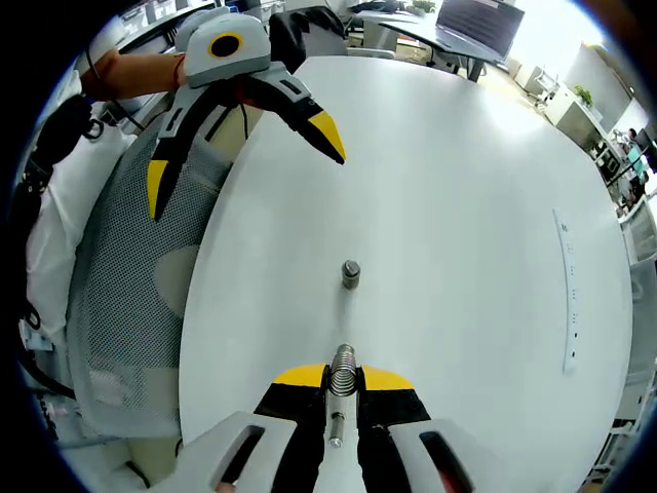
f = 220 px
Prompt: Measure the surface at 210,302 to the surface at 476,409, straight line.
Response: About 347 mm.

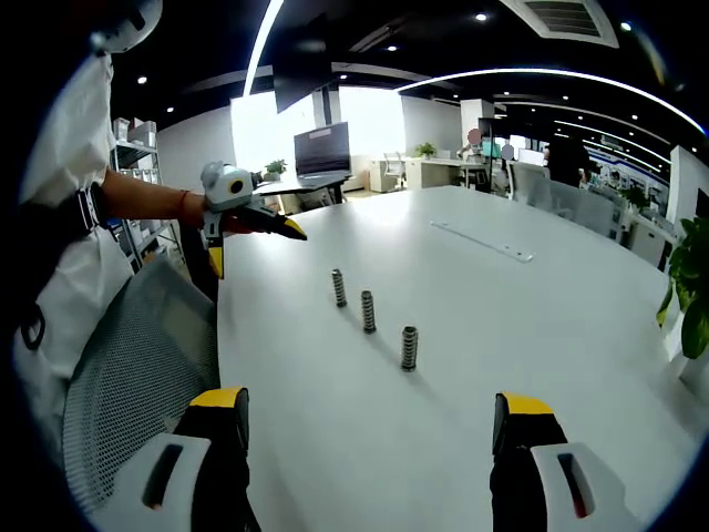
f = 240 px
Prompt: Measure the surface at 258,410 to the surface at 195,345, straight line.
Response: About 166 mm.

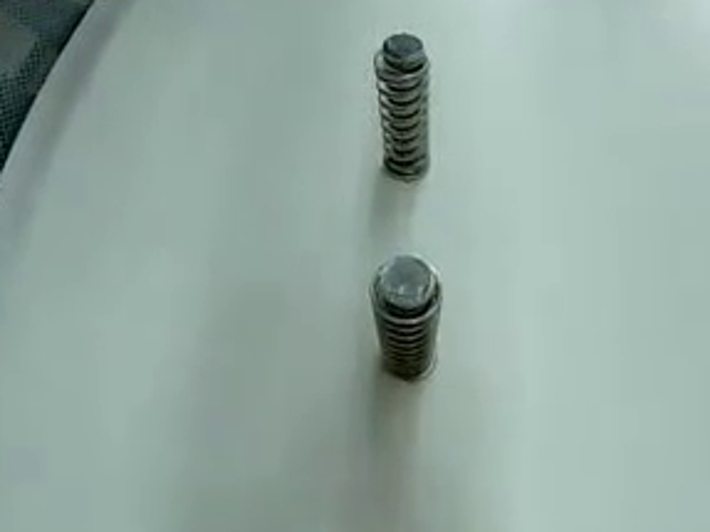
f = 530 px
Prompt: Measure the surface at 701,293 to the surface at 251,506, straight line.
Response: About 171 mm.

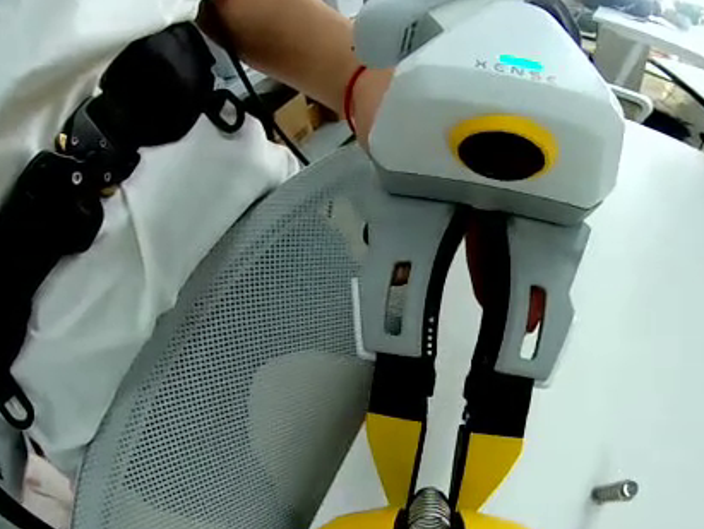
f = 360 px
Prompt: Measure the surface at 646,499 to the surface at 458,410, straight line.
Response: About 181 mm.

